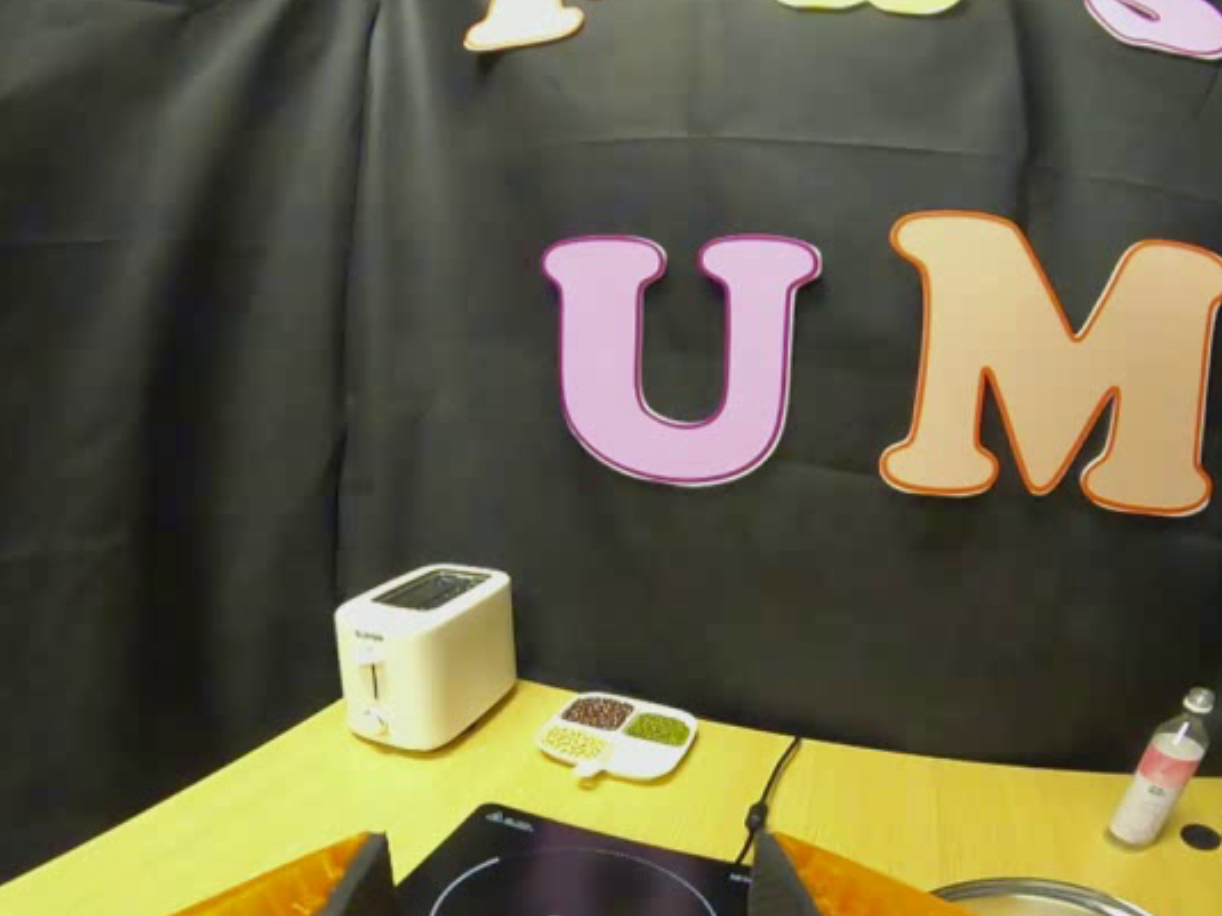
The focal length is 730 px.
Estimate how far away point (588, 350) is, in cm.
76.5
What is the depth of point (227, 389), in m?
0.795
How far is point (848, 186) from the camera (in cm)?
60.7
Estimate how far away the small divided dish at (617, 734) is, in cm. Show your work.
Real size ≈ 16.3 cm
Edges: (540, 732), (693, 740)
Apparent size = sqrt((693 - 540)^2 + (740 - 732)^2) = 153 px
Distance from the camera = focal length * real size / apparent size = 730 * 16.3 / 153 = 77.8 cm
